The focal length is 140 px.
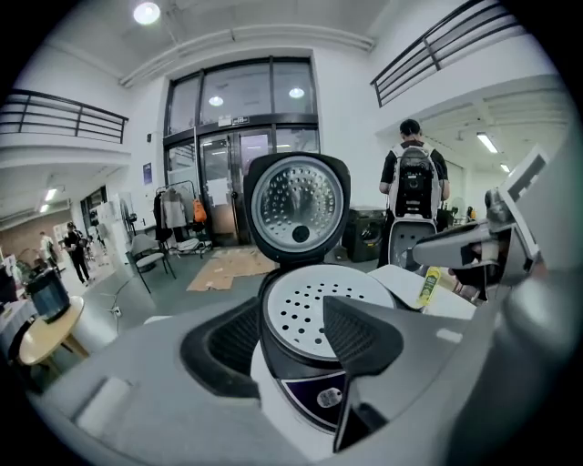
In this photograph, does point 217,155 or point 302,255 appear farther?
point 217,155

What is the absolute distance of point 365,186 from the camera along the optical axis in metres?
2.53

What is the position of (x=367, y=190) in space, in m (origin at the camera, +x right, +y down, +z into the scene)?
(1.594, -0.838, 2.558)

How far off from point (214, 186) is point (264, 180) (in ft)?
9.55

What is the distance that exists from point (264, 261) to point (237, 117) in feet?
9.36

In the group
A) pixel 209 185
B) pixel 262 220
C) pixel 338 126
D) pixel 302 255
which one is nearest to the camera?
pixel 262 220

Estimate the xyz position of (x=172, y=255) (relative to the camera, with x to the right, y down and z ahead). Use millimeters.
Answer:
(-2636, 543, 2511)

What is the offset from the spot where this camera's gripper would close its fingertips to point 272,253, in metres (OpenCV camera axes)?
(-0.050, 0.001, 0.221)

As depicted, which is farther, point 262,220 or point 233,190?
point 233,190

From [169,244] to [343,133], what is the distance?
175.43 inches

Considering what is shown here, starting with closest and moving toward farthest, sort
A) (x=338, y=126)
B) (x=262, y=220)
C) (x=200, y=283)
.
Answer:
(x=262, y=220) → (x=200, y=283) → (x=338, y=126)

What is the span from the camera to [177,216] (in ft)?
7.72

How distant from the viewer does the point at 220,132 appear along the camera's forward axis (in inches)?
90.00

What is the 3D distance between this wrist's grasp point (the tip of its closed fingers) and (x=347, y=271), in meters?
0.25

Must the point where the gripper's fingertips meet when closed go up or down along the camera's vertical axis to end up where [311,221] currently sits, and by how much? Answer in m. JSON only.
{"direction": "up", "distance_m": 0.078}

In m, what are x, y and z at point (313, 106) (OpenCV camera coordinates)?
(0.496, -2.620, 2.283)

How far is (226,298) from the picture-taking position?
4.653ft

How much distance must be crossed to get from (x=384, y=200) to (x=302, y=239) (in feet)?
10.30

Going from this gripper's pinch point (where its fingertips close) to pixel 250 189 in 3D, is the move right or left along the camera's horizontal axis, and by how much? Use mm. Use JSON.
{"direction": "left", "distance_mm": 90}

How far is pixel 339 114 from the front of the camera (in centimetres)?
209.6

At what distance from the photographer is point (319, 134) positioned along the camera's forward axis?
2.40 m

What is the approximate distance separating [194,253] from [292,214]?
3.04 meters

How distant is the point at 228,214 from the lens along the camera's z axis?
2.79 m

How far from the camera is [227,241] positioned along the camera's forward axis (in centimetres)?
295.5

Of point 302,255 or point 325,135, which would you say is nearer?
point 302,255

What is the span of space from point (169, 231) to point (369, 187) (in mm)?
4370

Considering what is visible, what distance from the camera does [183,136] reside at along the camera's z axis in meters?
2.16
